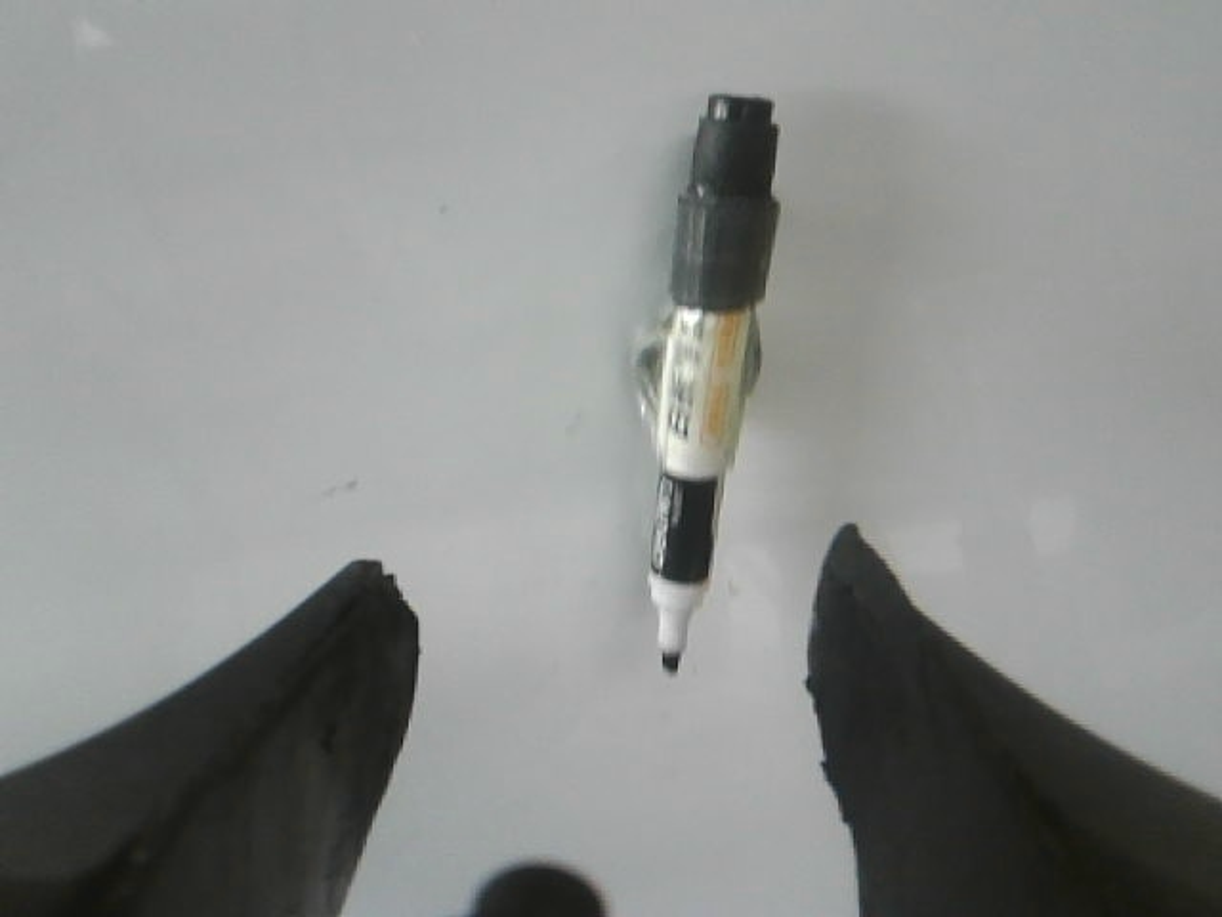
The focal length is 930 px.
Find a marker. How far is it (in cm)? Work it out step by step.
Location: (728, 205)
Opposite edges: (660, 379), (745, 389)
Span in pixels = √((745 − 660)² + (389 − 379)²) = 86 px
True span ≈ 1.8 cm
Distance from the camera = focal length × true span ÷ span in pixels = 930 × 1.8 ÷ 86 = 19.5 cm
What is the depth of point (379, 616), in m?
0.11
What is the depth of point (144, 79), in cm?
18.7
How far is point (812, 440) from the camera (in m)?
0.23
